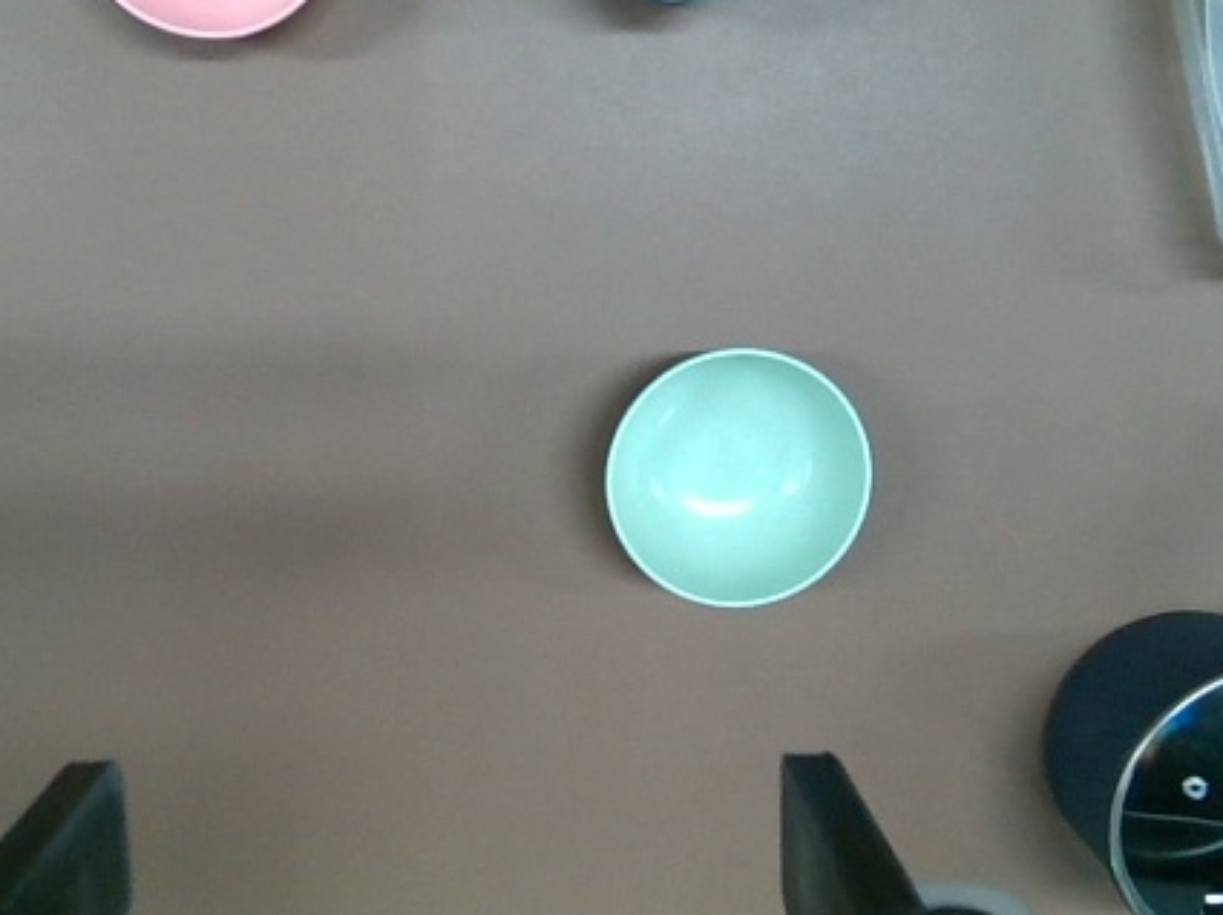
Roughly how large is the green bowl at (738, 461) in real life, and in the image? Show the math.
Physical size ≈ 14.0 cm
Opposite edges: (605, 477), (870, 477)
Apparent size = 870 - 605 = 265 px
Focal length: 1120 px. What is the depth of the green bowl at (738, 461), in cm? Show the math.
Distance from the camera = focal length × physical size / apparent size = 1120 × 14.0 / 265 = 59.2 cm
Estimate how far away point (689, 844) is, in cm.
65.2
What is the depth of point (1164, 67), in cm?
58.0
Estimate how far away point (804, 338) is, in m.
0.605
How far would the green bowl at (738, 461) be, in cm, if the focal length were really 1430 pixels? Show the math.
Distance from the camera = focal length × physical size / apparent size = 1430 × 14.0 / 265 = 75.5 cm
